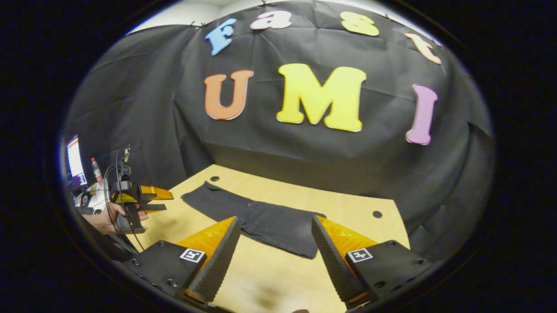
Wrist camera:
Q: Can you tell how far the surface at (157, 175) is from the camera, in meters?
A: approximately 0.924 m
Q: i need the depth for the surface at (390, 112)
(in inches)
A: approximately 19.0 in
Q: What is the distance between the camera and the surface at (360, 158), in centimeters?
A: approximately 60.2 cm
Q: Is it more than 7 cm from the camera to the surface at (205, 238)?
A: yes
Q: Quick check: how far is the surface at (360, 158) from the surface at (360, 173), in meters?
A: approximately 0.089 m
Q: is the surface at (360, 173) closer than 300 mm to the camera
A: no
